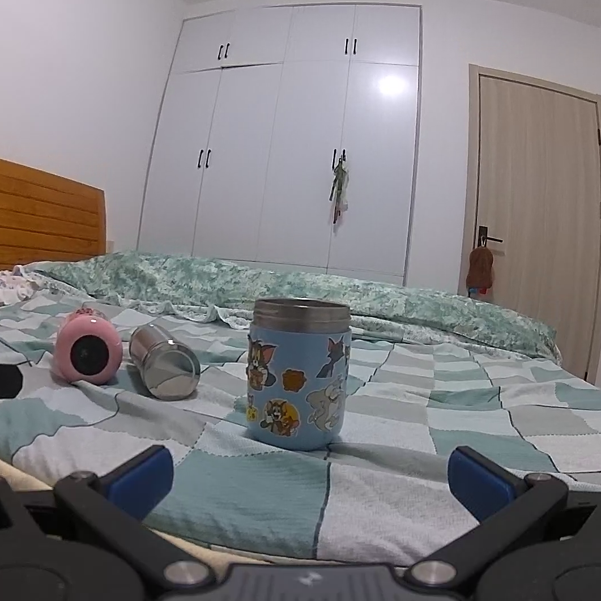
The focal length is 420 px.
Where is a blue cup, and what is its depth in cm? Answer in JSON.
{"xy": [299, 340], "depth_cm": 30.3}
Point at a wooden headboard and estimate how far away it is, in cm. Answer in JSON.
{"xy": [7, 217], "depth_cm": 137.7}
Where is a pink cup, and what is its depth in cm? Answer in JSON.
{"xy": [89, 345], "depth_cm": 41.0}
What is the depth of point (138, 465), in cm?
10.6
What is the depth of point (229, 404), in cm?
40.8
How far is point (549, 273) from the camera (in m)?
2.063
